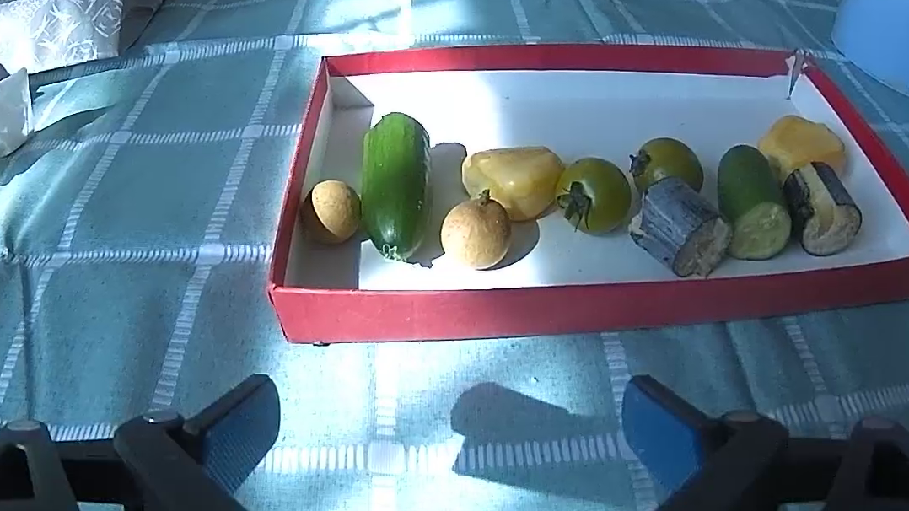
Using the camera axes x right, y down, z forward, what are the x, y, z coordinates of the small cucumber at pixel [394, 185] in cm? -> -2.4, -1.9, 27.0
